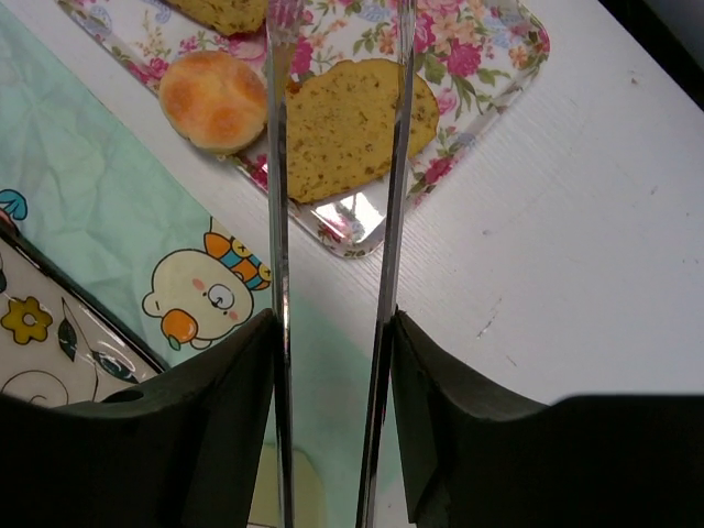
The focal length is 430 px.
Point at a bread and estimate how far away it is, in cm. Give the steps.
Location: (211, 94)
Endpoints: (176, 61), (254, 139)
Apparent size = √((254 − 176)² + (139 − 61)²) = 110 px
Physical size ≈ 6.4 cm
Depth = focal length × physical size / apparent size = 430 × 6.4 / 110 = 25.0 cm
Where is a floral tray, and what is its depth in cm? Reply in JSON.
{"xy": [482, 48], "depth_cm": 30.3}
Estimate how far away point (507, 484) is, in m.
0.05
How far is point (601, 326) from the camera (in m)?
0.32
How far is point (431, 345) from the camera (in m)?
0.11
